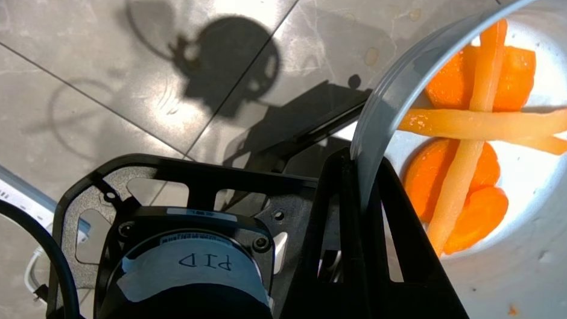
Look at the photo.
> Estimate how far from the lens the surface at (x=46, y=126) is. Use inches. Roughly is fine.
27 in
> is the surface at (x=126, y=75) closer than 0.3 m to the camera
no
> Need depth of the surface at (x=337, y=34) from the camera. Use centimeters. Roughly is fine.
72 cm
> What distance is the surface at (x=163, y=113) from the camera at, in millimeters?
709 mm
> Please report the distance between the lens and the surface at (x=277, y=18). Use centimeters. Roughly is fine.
69 cm
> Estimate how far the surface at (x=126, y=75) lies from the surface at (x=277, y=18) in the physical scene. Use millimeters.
269 mm
